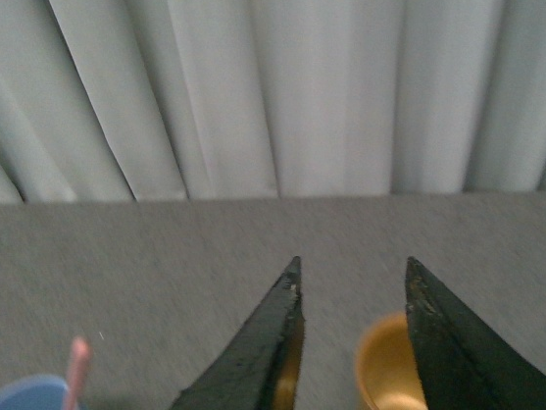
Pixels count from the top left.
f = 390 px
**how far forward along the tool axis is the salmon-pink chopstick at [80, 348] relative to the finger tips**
5.0 centimeters in the pointing direction.

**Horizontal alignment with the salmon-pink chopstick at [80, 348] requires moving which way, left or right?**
My answer: left.

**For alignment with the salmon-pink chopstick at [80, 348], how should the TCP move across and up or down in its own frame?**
It's 12.5 centimeters to the left and 10.2 centimeters down.

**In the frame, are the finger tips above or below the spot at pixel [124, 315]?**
The finger tips appear above the spot at pixel [124, 315] in the frame.

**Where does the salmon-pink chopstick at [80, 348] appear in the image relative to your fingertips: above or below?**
The salmon-pink chopstick at [80, 348] appears below the fingertips in the image.

